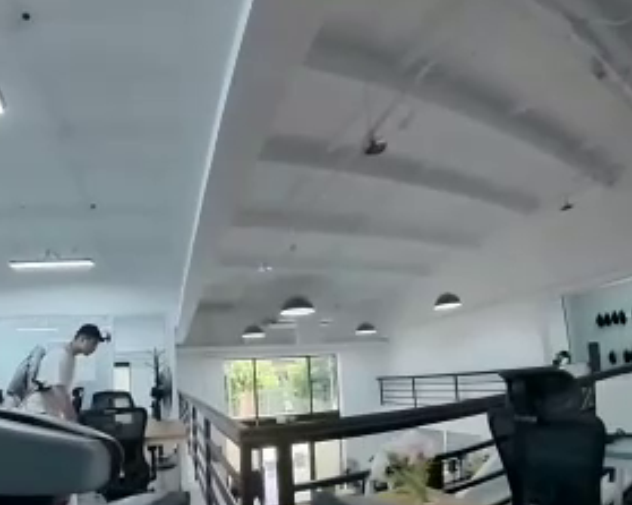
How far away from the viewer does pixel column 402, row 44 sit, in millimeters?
2736
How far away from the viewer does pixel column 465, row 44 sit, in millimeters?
2734
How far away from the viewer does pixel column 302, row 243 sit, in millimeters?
5762
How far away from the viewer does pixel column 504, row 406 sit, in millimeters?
1208
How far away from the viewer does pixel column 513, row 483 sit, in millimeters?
1111
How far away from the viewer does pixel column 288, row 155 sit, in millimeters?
3956
